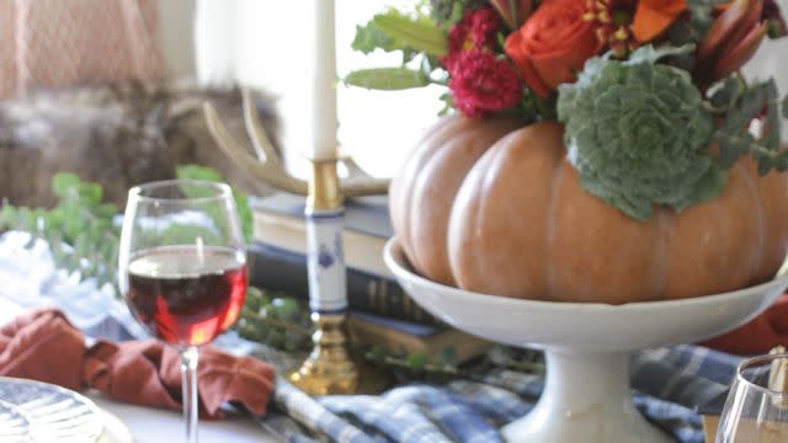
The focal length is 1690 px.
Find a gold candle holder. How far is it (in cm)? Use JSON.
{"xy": [324, 208], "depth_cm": 138.4}
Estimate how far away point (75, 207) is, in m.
1.563
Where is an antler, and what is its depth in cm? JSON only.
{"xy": [272, 159], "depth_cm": 151.9}
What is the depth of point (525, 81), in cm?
119.5
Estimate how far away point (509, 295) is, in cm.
117.6
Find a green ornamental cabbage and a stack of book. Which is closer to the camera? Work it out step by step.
Green ornamental cabbage: pixel (640, 134), depth ≈ 111.9 cm
Stack of book: pixel (362, 275), depth ≈ 146.0 cm
Compare the depths: 111.9 < 146.0
Closer to the camera: green ornamental cabbage
